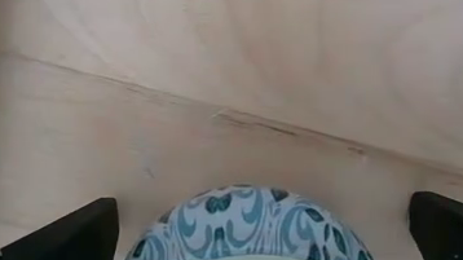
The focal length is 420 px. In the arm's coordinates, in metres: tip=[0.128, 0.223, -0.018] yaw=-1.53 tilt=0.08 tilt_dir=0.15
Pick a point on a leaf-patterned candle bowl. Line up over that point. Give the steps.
Leaf-patterned candle bowl: at (242, 221)
Where the gripper would land: (263, 209)
Gap right in the image ≈ -0.007 m
Gap up in the image ≈ 0.011 m, after correcting for the viewing angle (in raw pixels, the point is below the landing spot)
Image right, in the arm's axes = (cos(yaw), sin(yaw)) = (cos(-1.53), sin(-1.53)) = (0.041, -0.999)
Image up, in the arm's axes = (-sin(yaw), cos(yaw)) = (0.999, 0.041)
Move = gap right × image right + gap up × image up = -0.007 × (0.041, -0.999) + 0.011 × (0.999, 0.041) = (0.011, 0.007) m
New position = tip + move = (0.128, 0.223) + (0.011, 0.007) = (0.139, 0.230) m
Length of the move = √(0.011² + 0.007²) = 0.013 m
Lined up before the move (within 0.02 m)? 0.013 < 0.02, so yes
